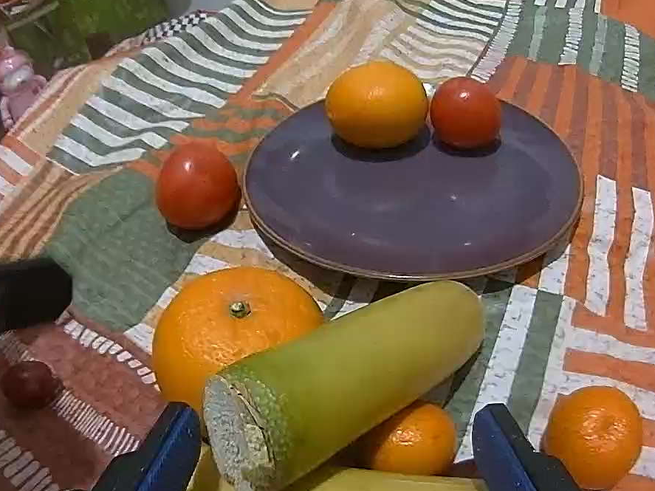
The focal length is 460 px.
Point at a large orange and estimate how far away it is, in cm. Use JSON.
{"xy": [230, 326], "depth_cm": 14.7}
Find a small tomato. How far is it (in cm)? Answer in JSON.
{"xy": [466, 114], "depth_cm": 25.0}
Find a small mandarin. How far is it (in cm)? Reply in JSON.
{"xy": [414, 441], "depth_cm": 14.1}
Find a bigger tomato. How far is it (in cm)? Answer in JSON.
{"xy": [198, 186], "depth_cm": 23.2}
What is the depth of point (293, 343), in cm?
12.3
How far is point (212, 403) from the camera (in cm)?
10.5
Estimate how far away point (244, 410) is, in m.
0.098
